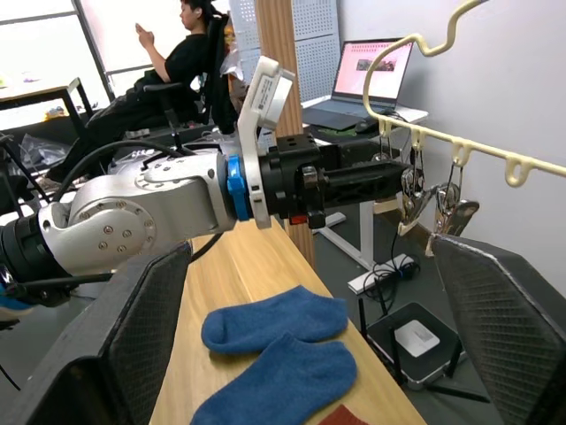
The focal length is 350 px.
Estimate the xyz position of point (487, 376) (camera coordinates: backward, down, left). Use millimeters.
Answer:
(-78, 38, -47)

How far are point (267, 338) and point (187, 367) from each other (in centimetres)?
9.6

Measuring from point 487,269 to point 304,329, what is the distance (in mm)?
351

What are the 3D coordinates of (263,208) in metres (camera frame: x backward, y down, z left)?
(-0.240, -0.001, 0.013)

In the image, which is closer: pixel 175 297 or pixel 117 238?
pixel 175 297

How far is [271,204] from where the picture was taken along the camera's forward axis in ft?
0.797

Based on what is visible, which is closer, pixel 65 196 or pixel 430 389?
pixel 65 196

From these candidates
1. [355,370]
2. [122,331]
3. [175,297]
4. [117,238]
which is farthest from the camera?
[355,370]

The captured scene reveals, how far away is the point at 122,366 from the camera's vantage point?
0.063 metres

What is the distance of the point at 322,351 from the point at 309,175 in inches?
9.02

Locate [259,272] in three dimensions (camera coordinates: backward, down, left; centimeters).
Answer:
(-51.4, 9.2, 3.5)

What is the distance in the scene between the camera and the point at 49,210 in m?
0.230

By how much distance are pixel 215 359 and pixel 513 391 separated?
0.373 m

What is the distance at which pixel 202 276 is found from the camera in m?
0.519

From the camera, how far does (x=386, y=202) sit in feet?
0.854

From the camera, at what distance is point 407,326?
104.8 centimetres

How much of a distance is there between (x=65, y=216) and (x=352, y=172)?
0.203 meters

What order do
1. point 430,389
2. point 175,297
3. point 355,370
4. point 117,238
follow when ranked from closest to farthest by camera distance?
point 175,297, point 117,238, point 355,370, point 430,389

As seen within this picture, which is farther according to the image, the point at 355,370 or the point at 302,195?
the point at 355,370

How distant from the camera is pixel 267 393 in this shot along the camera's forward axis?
340 millimetres

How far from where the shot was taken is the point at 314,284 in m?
0.481

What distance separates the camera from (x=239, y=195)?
0.240 meters

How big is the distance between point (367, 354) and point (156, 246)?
26.4 centimetres
